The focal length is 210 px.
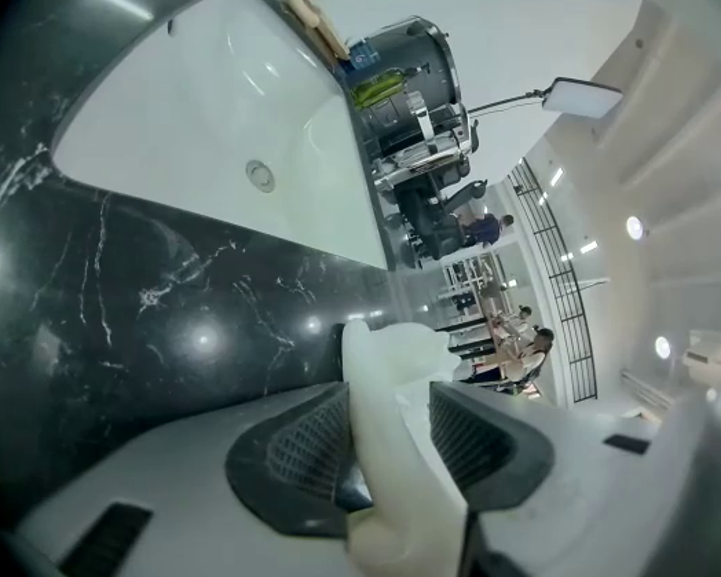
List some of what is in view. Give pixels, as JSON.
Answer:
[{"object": "sink", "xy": [182, 103]}]

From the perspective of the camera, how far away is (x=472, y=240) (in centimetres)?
249.8

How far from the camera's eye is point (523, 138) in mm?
2055

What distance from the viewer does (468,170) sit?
2.205 metres

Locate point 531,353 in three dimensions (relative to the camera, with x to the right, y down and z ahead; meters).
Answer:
(2.005, 0.799, 1.941)

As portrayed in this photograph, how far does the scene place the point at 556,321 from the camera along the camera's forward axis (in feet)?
13.461

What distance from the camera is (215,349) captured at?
0.073m

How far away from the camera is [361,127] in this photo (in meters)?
0.364

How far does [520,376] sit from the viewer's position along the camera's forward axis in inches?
73.81

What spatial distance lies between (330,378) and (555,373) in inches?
271.64

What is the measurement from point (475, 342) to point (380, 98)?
236.9cm

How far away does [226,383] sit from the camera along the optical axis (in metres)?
0.071

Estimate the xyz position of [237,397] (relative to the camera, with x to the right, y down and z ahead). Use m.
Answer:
(-0.050, 0.043, 0.074)

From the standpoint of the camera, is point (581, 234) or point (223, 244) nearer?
point (223, 244)

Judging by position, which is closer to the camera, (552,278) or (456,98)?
(456,98)

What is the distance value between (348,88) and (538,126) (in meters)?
3.326

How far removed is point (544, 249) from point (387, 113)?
5.948 metres

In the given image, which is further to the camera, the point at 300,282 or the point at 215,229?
the point at 300,282
